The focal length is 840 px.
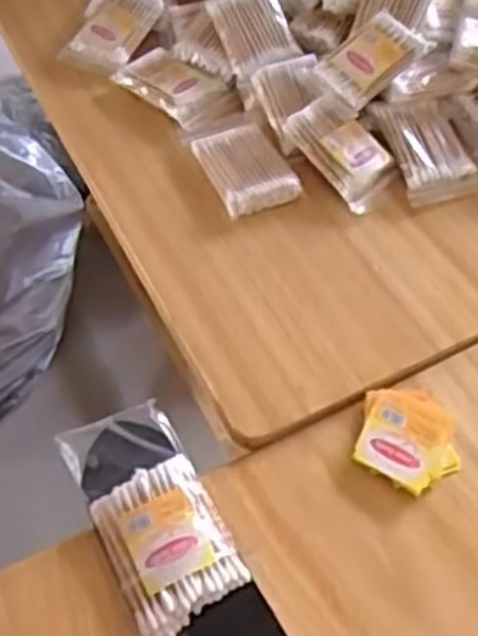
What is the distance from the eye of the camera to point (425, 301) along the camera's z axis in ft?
1.845

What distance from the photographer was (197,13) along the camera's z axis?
0.702 m

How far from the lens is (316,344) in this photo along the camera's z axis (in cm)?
54.0

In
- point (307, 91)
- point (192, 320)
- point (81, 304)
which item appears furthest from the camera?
point (81, 304)

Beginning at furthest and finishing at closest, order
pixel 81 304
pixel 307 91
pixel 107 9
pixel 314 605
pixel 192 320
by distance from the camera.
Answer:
pixel 81 304
pixel 107 9
pixel 307 91
pixel 192 320
pixel 314 605

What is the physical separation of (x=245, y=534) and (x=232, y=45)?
391mm

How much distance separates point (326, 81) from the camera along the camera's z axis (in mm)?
632

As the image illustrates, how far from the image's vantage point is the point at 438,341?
0.549m

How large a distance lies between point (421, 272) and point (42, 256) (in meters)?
0.632

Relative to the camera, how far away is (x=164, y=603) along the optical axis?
0.446 metres

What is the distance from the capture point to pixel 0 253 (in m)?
0.984

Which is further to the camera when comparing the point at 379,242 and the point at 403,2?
the point at 403,2

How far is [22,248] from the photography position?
1.056 m

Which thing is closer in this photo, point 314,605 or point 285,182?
point 314,605

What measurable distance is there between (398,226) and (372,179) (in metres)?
0.041

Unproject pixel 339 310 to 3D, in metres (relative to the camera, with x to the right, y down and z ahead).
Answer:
(0.065, -0.007, 0.558)

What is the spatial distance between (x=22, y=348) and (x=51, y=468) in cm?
15.4

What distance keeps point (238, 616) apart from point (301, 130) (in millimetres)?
330

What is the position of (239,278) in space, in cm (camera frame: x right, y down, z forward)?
(0.0, -2.8, 57.6)

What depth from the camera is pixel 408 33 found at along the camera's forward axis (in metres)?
0.623

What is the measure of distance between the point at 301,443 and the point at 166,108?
0.295 m

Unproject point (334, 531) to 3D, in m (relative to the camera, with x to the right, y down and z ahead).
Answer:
(0.051, 0.113, 0.485)

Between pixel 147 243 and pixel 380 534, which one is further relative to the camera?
pixel 147 243
